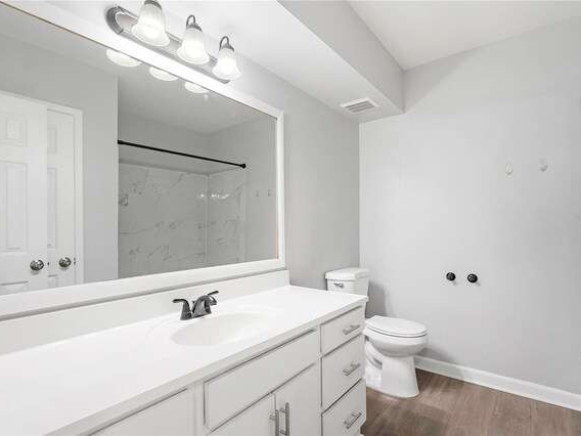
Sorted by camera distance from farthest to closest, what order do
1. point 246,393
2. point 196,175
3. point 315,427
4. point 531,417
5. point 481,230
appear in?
point 481,230 > point 531,417 > point 196,175 > point 315,427 > point 246,393

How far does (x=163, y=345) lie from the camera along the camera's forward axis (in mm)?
1018

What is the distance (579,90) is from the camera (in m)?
2.01

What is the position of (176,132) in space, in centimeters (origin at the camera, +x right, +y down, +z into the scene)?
(-55, -42, 152)

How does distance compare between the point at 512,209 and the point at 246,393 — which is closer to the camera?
the point at 246,393

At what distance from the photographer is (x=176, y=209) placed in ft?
4.85

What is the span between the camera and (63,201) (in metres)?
1.11

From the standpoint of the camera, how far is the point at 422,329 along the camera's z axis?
214 centimetres

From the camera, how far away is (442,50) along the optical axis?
7.95 ft

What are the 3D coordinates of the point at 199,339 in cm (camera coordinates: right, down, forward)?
(-38, 51, 131)

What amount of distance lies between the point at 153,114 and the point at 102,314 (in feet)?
2.90

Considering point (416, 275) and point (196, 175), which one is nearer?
point (196, 175)

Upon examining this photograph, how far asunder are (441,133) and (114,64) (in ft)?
7.46

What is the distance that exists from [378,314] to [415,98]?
1855mm

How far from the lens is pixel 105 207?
1232 millimetres

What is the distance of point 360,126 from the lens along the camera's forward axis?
2910 mm

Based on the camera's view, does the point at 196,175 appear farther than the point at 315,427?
Yes

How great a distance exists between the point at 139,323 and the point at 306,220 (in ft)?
4.17

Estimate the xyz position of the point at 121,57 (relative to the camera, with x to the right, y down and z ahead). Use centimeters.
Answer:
(-69, -65, 127)

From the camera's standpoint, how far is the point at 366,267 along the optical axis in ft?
9.36

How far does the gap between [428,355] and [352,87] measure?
2135mm

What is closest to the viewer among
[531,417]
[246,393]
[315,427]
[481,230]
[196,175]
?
[246,393]

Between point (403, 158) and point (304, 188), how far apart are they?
102 cm
